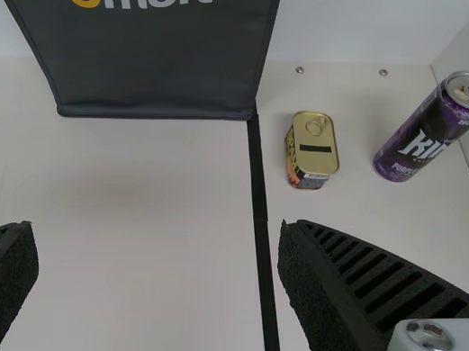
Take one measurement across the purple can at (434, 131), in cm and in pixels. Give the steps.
Real span ≈ 5.6 cm
Edge pixels: (413, 112), (449, 145)
Span in the image = sqrt((449 - 413)^2 + (145 - 112)^2) = 49 px
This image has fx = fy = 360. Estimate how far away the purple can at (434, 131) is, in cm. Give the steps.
Distance from the camera = focal length * real span / span in the image = 360 * 5.6 / 49 = 41.1 cm
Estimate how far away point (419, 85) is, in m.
0.587
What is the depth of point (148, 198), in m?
0.486
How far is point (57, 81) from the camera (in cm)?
48.7
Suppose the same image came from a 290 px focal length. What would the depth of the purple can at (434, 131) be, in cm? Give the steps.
Distance from the camera = focal length * real span / span in the image = 290 * 5.6 / 49 = 33.1 cm
